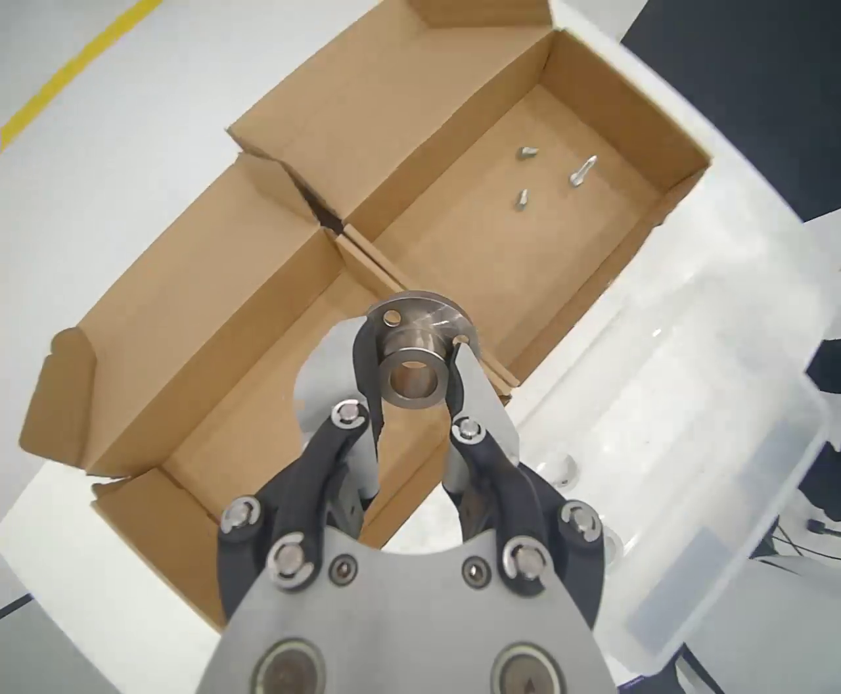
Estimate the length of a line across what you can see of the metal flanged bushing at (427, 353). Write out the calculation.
True span ~ 4.7 cm
Opposite edges: (417, 291), (436, 403)
Span in the image = sqrt((436 - 417)**2 + (403 - 291)**2) = 114 px
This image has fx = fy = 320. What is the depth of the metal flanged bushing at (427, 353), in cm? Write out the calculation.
Depth = focal length * true span / span in the image = 320 * 4.7 / 114 = 13.2 cm
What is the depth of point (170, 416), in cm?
29.0
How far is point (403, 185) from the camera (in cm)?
31.0
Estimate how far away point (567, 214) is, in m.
0.351
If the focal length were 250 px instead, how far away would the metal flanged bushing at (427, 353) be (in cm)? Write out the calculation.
Depth = focal length * true span / span in the image = 250 * 4.7 / 114 = 10.3 cm
